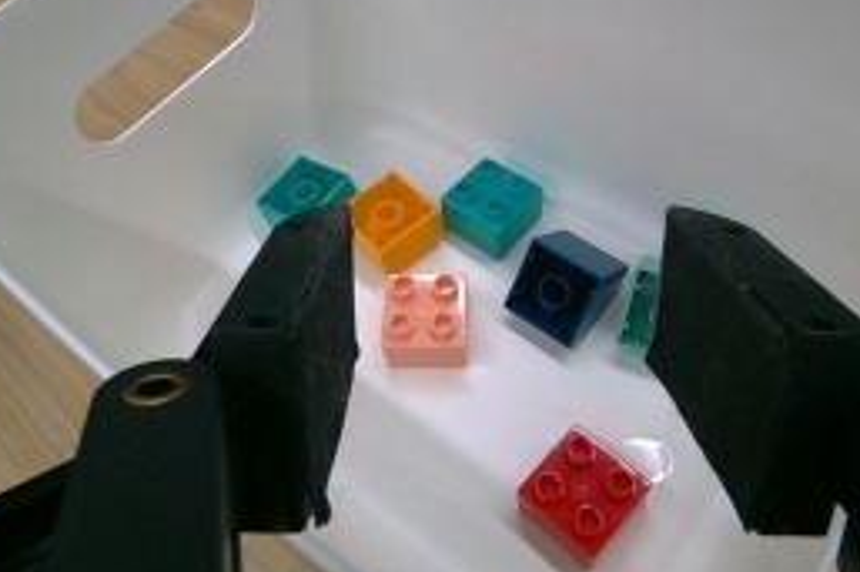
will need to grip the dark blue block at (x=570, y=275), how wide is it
3.5 cm
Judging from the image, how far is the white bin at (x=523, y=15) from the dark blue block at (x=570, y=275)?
9.7 cm
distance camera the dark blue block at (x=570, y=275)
27.2 cm
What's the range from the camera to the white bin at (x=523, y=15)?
26.1 cm
